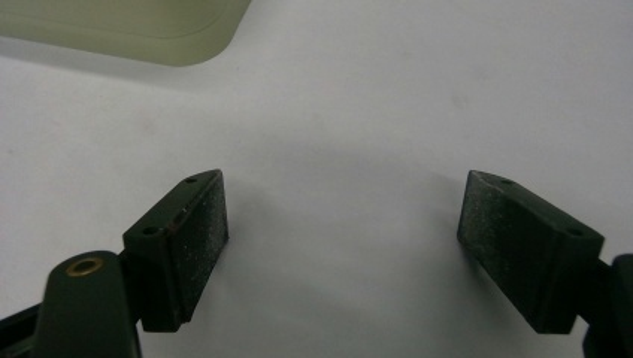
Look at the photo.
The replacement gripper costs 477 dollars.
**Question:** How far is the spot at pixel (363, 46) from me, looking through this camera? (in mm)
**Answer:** Around 143 millimeters

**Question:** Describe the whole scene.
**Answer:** Two dark gripper fingers are held apart over a plain, pale surface with a few faint marks. The rounded corner of a dull green object, possibly a tray or dish, shows at the top left. Nothing is between the fingers.

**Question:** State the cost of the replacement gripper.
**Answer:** The replacement gripper costs 477 dollars.

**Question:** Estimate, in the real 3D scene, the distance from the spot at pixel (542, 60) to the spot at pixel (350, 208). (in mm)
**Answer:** Around 113 millimeters

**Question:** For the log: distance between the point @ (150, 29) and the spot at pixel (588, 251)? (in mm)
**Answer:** Around 148 millimeters

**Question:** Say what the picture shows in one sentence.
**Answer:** An open black gripper is above a whitish surface, with part of an olive-green object at the upper left edge.

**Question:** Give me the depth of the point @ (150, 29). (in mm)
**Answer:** Around 122 millimeters

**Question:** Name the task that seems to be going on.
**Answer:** Unclear; the gripper is open and empty

